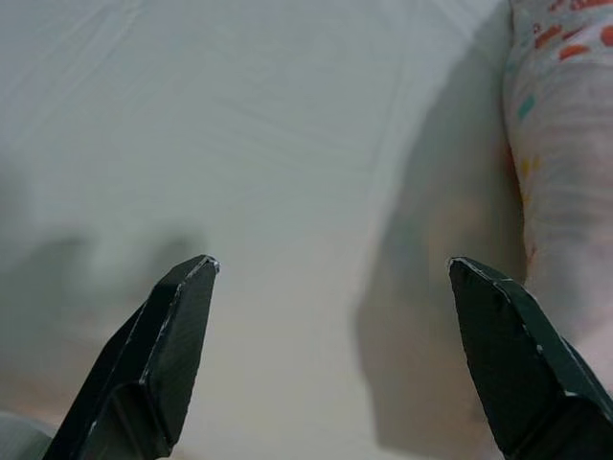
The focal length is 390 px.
> Report the point-to-point distance between pixel (132, 167) and pixel (198, 65). (Unit: centimeters) Leave out the unit.
10.2
> Report the point-to-point distance between pixel (280, 196) and pixel (15, 165). (Unit: centimeters) Leave out the unit.
15.0
> Report the point-to-point distance between pixel (133, 102) and pixel (63, 239). (Unit: centimeters) Leave out the unit.
10.5
> What's the distance from my viewpoint to pixel (280, 196)? (Unit: centimeters) Leave out the unit.
26.2
